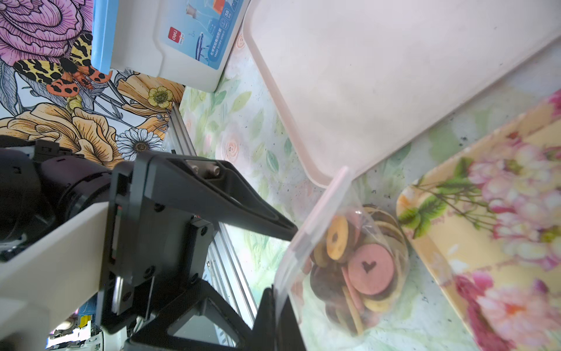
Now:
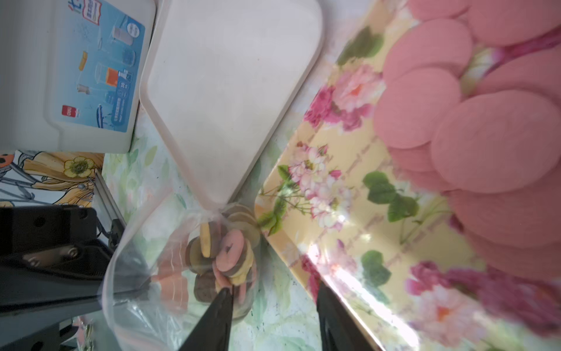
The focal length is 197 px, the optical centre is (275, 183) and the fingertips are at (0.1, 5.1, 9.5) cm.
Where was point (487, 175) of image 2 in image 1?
out of view
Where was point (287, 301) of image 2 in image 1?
[406, 313]
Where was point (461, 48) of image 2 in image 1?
out of view
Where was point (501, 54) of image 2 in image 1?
out of view
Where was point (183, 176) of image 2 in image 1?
[288, 134]
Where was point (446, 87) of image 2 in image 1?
out of view
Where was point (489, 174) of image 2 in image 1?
out of view
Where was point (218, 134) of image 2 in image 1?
[348, 94]
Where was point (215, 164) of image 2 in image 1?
[337, 129]
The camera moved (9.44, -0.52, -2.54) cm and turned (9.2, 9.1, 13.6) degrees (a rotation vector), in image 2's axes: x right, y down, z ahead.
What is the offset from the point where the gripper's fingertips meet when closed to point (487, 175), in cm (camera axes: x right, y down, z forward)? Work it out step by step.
In image 1: out of view, so can't triangulate
Estimated depth ≈ 10.0 cm
Right of the camera = (x − centre x) × depth ÷ focal length = (487 − 275) × 10.0 ÷ 197 = 10.8 cm
Down from the camera = (y − centre y) × depth ÷ focal length = (175 − 183) × 10.0 ÷ 197 = -0.4 cm
From the fingertips = (right, down, depth) − fingertips = (10.8, -0.4, 10.0) − (0.1, 5.1, 9.5) = (10.7, -5.5, 0.5) cm
If I closed now, would that point be between the fingertips? no
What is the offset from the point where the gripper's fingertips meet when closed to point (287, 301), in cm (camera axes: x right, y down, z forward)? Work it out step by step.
In image 1: (406, 313)
Lens distortion: small
Corrected for the turn = (406, 313) rotated by (-9.2, -9.1, -13.6) degrees = (406, 314)
Parallax in x = 406 − 287 = 119 px
Pixels from centre = 406 − 275 = 131 px
Depth = (focal length × move right − pixels from centre × move ahead) ÷ parallax = (197 × 9.44 − 131 × (-2.54)) ÷ 119 = (1859.68 − (-332.74)) ÷ 119 = 2192.42 ÷ 119 = 18.4 cm
Right of the camera ≈ 1.2 cm
Down from the camera ≈ 10.3 cm
From the fingertips = (right, down, depth) − fingertips = (1.2, 10.3, 18.4) − (0.1, 5.1, 9.5) = (1.1, 5.2, 8.9) cm
If I closed now, would that point be between the fingertips? no
